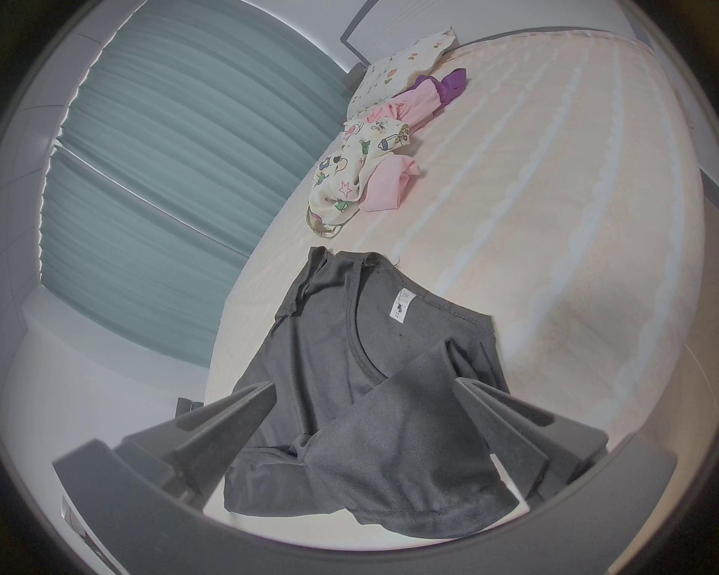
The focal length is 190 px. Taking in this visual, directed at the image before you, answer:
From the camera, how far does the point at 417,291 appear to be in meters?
0.18

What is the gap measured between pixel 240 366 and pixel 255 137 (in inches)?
59.85

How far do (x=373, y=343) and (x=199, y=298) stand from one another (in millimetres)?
2072

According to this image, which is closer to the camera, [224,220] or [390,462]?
[390,462]

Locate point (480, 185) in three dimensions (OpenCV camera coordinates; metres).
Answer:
(0.131, -0.110, 0.175)

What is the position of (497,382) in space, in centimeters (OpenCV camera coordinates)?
(8.5, 5.8, 9.5)

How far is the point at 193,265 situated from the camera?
1.38m

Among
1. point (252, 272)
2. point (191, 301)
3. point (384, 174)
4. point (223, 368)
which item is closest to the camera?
point (384, 174)

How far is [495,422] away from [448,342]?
3.07 inches

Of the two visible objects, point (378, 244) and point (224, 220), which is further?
point (224, 220)

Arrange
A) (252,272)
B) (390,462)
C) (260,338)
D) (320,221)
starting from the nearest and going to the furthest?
(390,462) < (320,221) < (260,338) < (252,272)

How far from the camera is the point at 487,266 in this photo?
14.1cm

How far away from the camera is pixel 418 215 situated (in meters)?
0.23

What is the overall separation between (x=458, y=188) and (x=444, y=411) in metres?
0.22

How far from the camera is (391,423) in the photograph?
119 mm

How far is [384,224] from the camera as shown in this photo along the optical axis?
267 mm

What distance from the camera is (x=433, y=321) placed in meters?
0.16

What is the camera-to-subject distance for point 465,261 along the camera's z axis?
0.16 metres

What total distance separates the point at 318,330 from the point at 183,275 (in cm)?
189.4

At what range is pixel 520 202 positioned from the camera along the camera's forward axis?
13.4cm

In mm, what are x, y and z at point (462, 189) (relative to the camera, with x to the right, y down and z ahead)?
(118, -111, 190)

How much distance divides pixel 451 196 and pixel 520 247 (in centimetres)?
10.7

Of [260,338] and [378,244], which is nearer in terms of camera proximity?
[378,244]
